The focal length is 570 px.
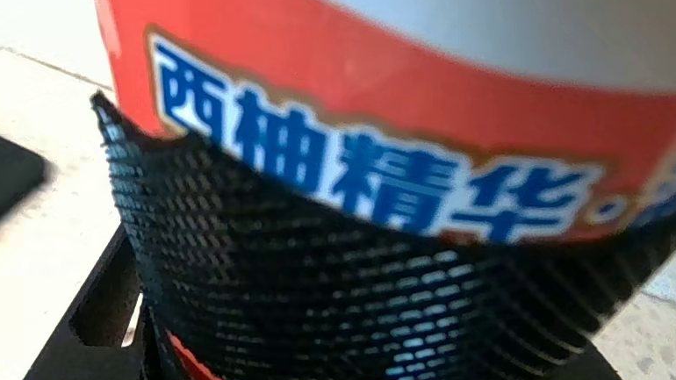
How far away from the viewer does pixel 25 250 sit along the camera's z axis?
18.7 centimetres

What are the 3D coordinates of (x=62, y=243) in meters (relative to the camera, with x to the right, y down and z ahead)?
(-0.098, 0.019, 0.191)

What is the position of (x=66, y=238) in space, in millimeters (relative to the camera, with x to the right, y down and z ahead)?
(-98, 17, 193)

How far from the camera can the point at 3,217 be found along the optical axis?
195 mm

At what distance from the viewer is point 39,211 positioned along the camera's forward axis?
0.200 metres

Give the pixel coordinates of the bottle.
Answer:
(433, 15)

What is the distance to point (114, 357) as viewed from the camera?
8.0 centimetres

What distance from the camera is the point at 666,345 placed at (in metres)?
0.190

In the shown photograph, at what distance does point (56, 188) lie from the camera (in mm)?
208

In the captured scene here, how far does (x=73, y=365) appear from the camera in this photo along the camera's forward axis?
0.077 meters

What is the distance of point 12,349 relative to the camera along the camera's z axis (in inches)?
6.32
